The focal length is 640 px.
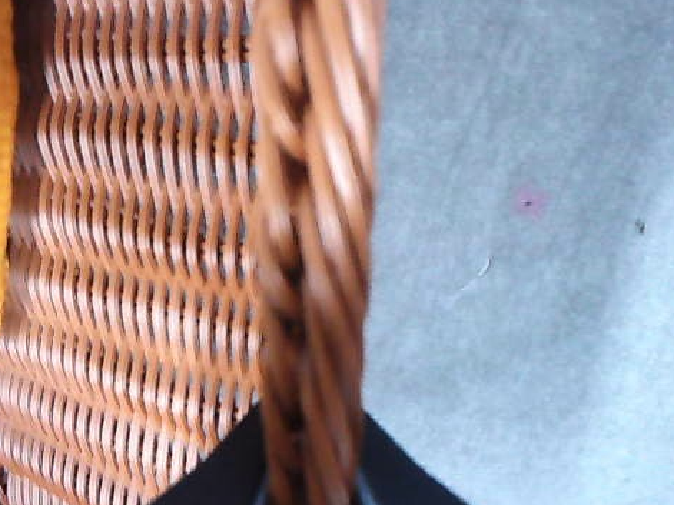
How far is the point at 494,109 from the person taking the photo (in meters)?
0.225

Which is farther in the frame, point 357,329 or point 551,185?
point 551,185

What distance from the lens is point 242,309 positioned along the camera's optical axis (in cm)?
15.9

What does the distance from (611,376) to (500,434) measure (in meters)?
0.046

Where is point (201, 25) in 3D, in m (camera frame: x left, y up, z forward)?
(0.033, 0.054, 0.156)

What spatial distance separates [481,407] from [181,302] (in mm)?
133

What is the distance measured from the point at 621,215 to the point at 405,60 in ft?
0.297

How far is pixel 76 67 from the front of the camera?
6.98 inches

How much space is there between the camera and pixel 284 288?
8.5 cm

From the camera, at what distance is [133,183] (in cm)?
17.2

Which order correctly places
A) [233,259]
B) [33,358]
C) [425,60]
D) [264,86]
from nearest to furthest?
[264,86]
[233,259]
[33,358]
[425,60]

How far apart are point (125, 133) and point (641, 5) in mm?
164

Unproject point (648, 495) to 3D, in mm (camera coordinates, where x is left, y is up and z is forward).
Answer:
(-116, -91, 242)

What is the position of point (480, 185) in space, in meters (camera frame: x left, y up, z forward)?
(-0.050, 0.024, 0.231)

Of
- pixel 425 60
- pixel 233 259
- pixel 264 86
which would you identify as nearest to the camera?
pixel 264 86

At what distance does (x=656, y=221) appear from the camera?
0.729 ft

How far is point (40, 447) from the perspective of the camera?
20.7 cm

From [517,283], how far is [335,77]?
17.3 cm

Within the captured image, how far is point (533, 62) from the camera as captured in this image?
22.0 cm

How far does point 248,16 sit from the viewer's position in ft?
0.492

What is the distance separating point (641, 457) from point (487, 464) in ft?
0.181

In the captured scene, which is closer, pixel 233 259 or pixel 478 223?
pixel 233 259

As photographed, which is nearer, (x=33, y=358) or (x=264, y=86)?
(x=264, y=86)
